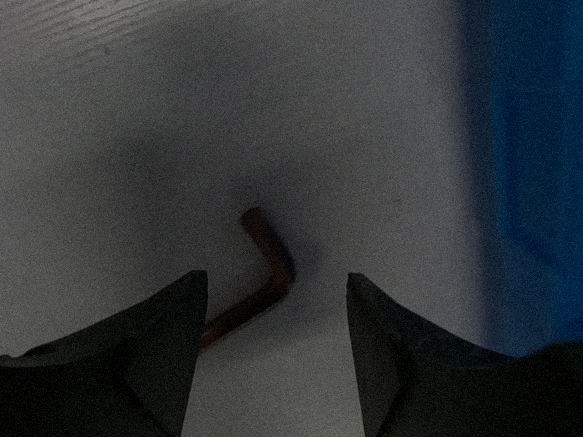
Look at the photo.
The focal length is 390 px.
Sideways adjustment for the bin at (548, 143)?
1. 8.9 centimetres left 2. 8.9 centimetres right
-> 2.
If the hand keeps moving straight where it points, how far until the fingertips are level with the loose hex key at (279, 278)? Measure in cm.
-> 1.6 centimetres.
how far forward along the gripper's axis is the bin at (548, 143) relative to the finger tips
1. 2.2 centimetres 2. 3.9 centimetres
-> 1.
